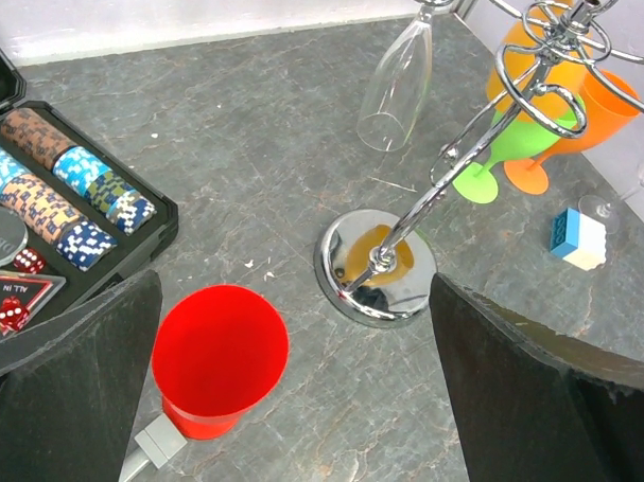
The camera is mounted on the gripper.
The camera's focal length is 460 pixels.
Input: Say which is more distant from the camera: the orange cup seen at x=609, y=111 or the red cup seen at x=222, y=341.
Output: The orange cup
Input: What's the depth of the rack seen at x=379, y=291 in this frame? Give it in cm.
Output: 49.7 centimeters
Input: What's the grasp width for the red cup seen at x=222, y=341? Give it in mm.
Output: 89 millimeters
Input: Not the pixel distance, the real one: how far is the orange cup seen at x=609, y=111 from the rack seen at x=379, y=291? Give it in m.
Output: 0.344 meters
